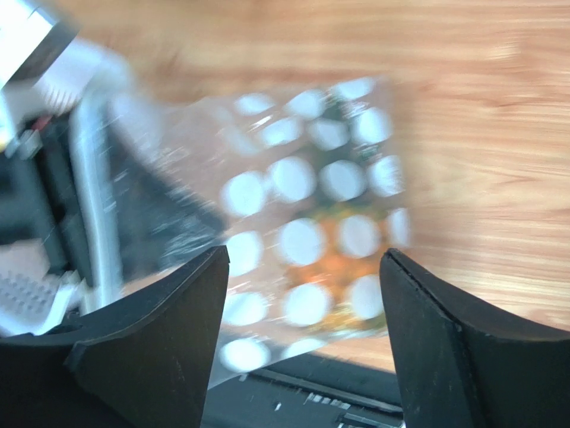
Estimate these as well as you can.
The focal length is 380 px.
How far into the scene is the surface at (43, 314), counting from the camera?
355 mm
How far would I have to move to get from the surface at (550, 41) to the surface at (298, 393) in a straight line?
385 mm
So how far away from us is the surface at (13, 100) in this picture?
207 mm
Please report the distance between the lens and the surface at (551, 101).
304 mm
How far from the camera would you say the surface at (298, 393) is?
370 mm
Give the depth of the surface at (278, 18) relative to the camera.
387 mm
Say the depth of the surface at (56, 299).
341 mm
